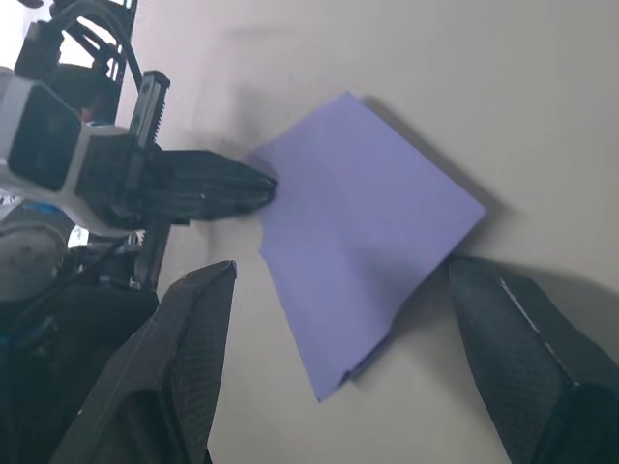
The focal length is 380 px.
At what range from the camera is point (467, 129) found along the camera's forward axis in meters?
0.105

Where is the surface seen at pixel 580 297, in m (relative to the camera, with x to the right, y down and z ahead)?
(0.058, 0.015, 0.080)

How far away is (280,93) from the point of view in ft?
0.637

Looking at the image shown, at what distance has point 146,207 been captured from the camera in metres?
0.204

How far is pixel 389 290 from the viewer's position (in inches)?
4.32

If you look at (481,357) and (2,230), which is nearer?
(481,357)

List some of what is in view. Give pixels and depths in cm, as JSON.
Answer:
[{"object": "paper", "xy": [358, 233], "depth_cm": 12.4}]

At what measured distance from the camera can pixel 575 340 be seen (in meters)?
0.062

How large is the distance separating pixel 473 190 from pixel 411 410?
63 mm

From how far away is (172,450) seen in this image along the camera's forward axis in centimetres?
6.3

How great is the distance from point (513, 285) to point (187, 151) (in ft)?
0.568

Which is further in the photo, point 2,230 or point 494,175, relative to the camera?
point 2,230

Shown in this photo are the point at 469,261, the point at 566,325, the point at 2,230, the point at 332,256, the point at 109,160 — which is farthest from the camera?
the point at 2,230

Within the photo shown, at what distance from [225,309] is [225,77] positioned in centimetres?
20.3

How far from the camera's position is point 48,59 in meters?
0.175

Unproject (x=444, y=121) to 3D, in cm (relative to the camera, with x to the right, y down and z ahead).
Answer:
(4.0, -3.2, 11.1)

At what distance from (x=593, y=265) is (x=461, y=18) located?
0.080 meters

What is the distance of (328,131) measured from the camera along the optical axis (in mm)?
149
